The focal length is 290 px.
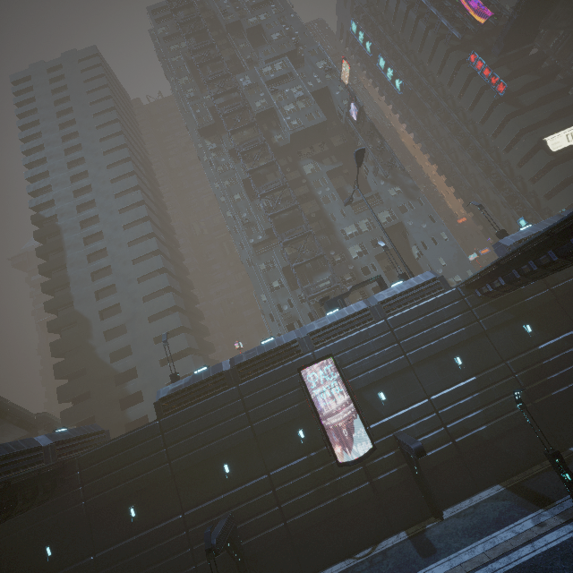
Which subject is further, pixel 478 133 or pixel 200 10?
pixel 200 10

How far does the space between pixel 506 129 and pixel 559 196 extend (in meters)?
12.0

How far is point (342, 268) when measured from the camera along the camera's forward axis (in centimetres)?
3794

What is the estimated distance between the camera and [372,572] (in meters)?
15.4

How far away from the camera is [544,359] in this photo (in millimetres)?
19984

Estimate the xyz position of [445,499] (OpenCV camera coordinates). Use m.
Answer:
(9.95, 13.31, 17.94)

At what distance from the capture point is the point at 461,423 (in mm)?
18953

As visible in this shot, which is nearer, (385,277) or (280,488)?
(280,488)

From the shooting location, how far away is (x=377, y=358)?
20578mm

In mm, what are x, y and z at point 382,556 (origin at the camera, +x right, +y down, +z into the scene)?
(5438, 15252, 16188)

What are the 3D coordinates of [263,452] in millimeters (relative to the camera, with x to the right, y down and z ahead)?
(-1549, 11268, 19438)

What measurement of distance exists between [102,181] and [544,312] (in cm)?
5657

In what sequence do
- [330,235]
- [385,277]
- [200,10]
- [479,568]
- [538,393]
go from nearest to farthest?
[479,568] < [538,393] < [385,277] < [330,235] < [200,10]

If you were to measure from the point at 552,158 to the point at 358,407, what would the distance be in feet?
142

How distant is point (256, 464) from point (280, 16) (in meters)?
71.9

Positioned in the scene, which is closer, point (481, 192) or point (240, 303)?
point (481, 192)

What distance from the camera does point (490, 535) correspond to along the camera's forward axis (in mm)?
14305

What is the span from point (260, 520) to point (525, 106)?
5825 cm

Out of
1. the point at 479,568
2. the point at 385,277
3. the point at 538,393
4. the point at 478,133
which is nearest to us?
the point at 479,568

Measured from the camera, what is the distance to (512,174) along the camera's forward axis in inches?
1703

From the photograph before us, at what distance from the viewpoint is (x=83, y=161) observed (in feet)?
155

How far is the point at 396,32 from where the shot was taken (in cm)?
5278

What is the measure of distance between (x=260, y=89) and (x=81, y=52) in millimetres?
39292
